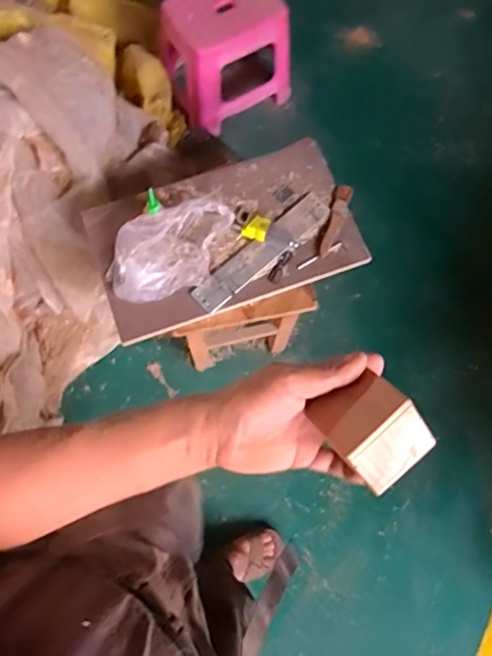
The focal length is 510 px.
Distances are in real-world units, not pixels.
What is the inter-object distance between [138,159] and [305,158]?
421 mm

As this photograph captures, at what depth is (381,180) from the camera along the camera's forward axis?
163.9cm

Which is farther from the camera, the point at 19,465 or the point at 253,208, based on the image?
the point at 253,208

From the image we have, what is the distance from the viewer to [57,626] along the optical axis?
1.067 ft

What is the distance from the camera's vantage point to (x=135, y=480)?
38.9 centimetres

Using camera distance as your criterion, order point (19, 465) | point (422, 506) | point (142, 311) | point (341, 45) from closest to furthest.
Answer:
1. point (19, 465)
2. point (142, 311)
3. point (422, 506)
4. point (341, 45)

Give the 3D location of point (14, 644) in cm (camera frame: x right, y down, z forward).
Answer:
(-13.4, 18.3, 29.6)

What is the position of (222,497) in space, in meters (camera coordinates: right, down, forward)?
(-0.062, 0.443, 1.341)

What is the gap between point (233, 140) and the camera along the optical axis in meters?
1.689

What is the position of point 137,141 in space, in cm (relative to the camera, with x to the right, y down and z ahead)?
(-28.4, -48.6, 133.3)

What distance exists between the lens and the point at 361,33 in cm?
182.1

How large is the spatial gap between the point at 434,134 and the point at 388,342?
0.769 meters

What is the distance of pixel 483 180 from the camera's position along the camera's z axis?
5.409 ft

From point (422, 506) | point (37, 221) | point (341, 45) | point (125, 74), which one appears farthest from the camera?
point (341, 45)

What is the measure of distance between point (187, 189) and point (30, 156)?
1.342 feet

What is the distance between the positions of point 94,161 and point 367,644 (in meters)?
1.319

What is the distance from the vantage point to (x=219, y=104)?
1.596m

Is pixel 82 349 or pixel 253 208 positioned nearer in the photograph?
pixel 253 208

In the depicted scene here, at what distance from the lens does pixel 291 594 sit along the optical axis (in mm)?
1289

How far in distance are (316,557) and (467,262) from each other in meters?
0.934

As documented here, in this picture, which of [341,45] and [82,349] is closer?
[82,349]

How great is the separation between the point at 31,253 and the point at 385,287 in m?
0.959

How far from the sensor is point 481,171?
1.664m
